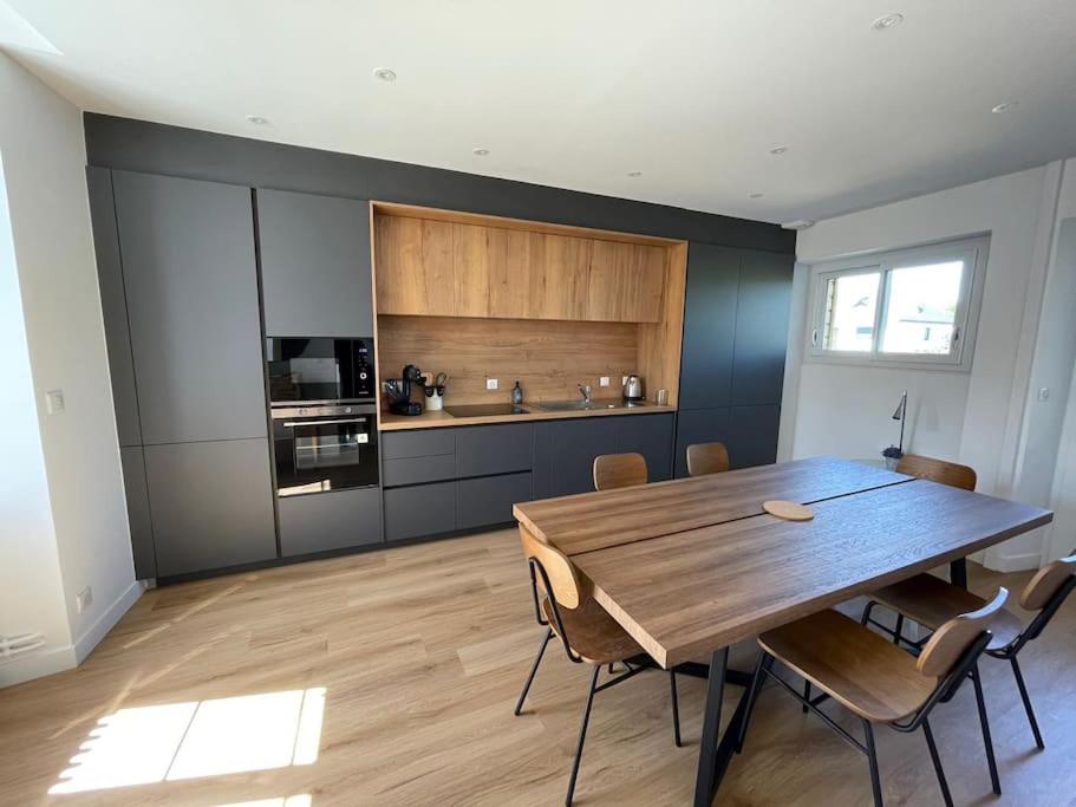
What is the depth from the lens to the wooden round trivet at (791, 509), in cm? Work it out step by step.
Edge pixels: (762, 507), (814, 514)
Actual size across the line of sight: about 22.4 cm
Size in pixels = sqrt((814 - 762)^2 + (514 - 507)^2) = 52 px
Focal length: about 440 px
Distance = focal length * actual size / size in pixels = 440 * 22.4 / 52 = 189.5 cm
